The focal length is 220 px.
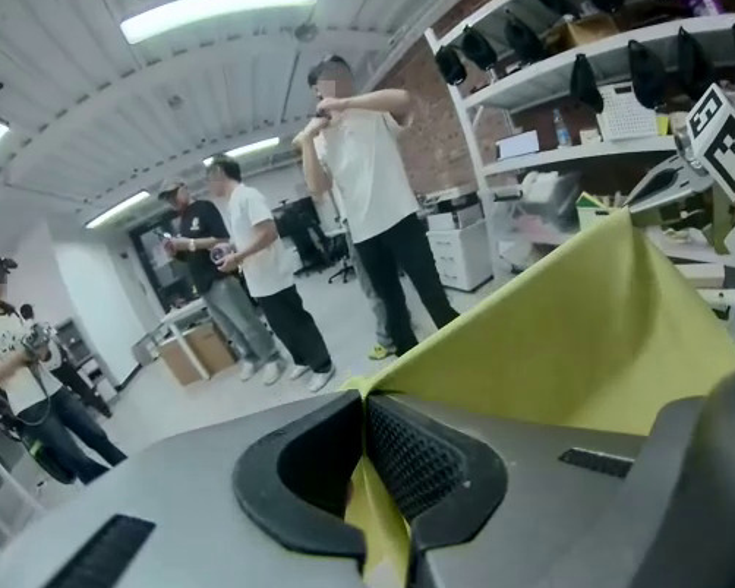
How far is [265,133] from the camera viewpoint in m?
2.692

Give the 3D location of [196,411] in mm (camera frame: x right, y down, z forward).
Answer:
(-1318, 948, 1358)

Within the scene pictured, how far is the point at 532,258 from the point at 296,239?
4036mm

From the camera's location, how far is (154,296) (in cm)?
344.6

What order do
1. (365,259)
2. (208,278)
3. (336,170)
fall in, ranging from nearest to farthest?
(336,170)
(365,259)
(208,278)

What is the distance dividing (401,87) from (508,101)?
1.444 meters

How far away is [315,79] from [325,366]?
5.172 ft

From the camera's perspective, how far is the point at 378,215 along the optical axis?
0.896 meters

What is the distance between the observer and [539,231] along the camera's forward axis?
36.71 inches

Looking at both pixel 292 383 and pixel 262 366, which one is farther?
pixel 262 366

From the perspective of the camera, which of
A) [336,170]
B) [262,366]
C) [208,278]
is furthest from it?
[262,366]

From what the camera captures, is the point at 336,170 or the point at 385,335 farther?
the point at 385,335

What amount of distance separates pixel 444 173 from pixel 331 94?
63.77 inches

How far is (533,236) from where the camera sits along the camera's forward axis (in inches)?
38.35

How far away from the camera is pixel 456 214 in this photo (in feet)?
5.391

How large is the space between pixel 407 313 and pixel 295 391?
35.85 inches

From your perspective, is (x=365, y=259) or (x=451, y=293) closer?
(x=365, y=259)

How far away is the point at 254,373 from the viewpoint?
1.663 metres

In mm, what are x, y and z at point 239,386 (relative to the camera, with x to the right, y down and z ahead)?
(-1023, 765, 1566)

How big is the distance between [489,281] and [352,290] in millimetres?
1626

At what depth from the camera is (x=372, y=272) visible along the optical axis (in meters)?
1.095

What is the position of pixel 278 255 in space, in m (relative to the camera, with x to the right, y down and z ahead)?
(-0.485, -0.212, 1.147)

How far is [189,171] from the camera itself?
2.500 metres
